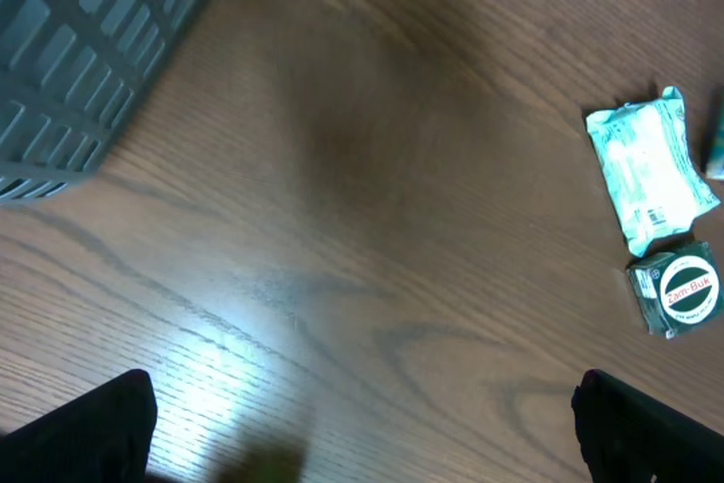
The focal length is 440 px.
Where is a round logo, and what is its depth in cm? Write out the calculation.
Pixel: (689, 279)
Opposite edges: (689, 256), (689, 324)
Apparent span = 324 - 256 = 68 px
Actual span ≈ 5.6 cm
Depth = focal length · actual span / apparent span = 440 · 5.6 / 68 = 36.2 cm
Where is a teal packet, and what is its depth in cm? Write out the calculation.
Pixel: (660, 193)
Opposite edges: (631, 104), (677, 233)
Apparent span = √((677 - 631)² + (233 - 104)²) = 137 px
Actual span ≈ 11.1 cm
Depth = focal length · actual span / apparent span = 440 · 11.1 / 137 = 35.6 cm
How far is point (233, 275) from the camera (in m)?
0.32
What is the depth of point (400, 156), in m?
0.34
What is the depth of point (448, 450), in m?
0.35
